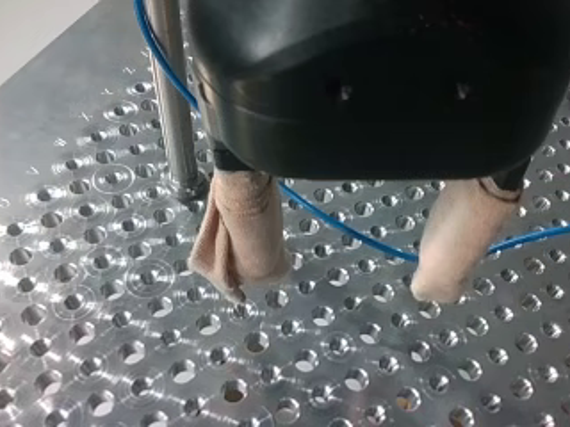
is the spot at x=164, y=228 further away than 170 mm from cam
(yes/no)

Yes

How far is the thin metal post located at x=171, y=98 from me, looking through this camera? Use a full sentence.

The camera sees the thin metal post located at x=171, y=98 at a depth of 208 mm.

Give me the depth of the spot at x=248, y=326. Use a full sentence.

The spot at x=248, y=326 has a depth from the camera of 210 mm.

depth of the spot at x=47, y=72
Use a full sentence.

The spot at x=47, y=72 sits 295 mm from the camera.

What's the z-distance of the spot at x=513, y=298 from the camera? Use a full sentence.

The depth at the spot at x=513, y=298 is 225 mm.

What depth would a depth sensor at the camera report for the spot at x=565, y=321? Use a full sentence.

The range from the camera to the spot at x=565, y=321 is 219 mm.

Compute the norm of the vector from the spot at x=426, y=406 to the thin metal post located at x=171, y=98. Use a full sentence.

The actual distance between the spot at x=426, y=406 and the thin metal post located at x=171, y=98 is close to 148 mm.

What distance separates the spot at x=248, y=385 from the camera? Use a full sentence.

From the viewpoint of this photo, the spot at x=248, y=385 is 196 mm away.

